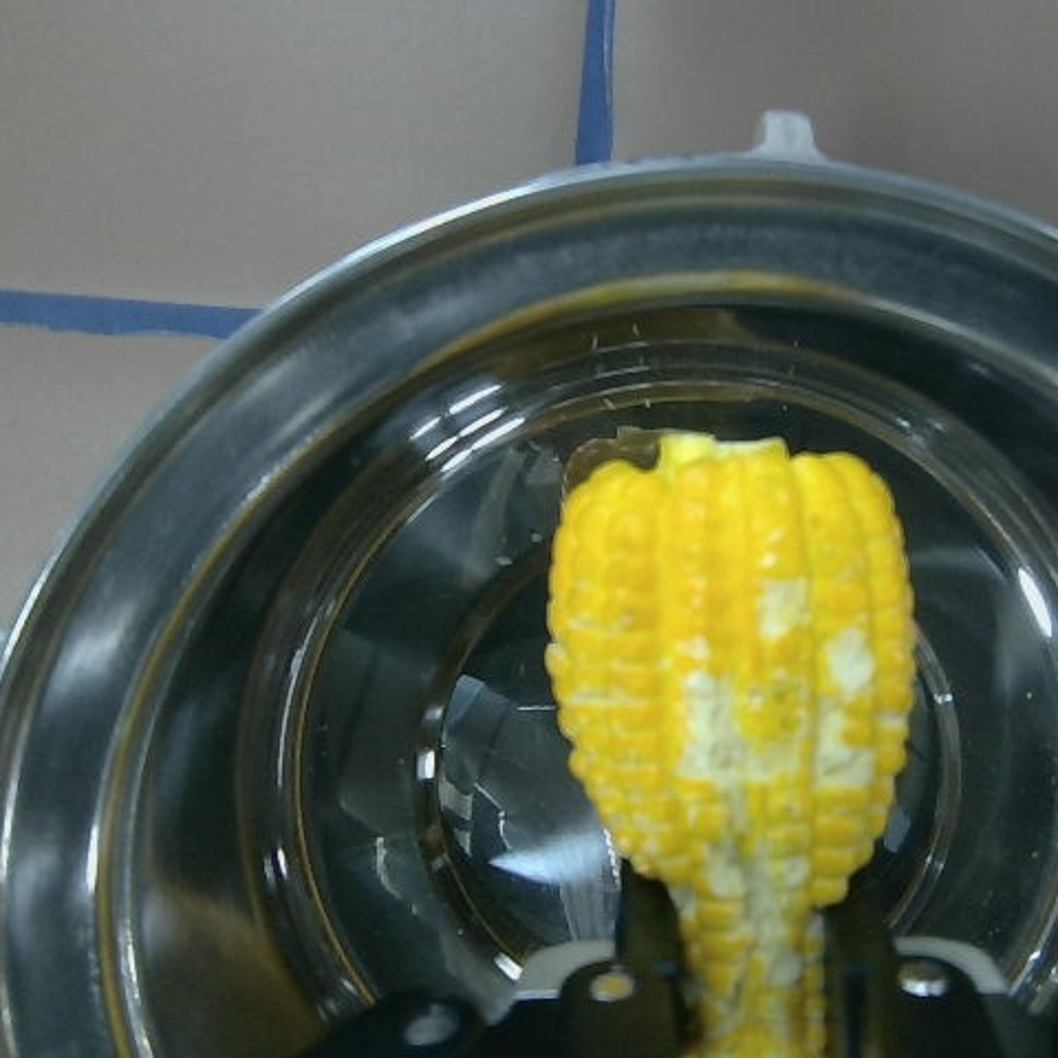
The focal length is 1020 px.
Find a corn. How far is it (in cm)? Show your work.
Position in the image: (735, 664)
Endpoints: (570, 739), (906, 755)
Size in pixels = √((906 - 570)² + (755 - 739)²) = 336 px
True size ≈ 4.5 cm
Depth = focal length · true size / size in pixels = 1020 · 4.5 / 336 = 13.7 cm
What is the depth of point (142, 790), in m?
0.169
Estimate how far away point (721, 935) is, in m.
0.129
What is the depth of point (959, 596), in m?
0.247
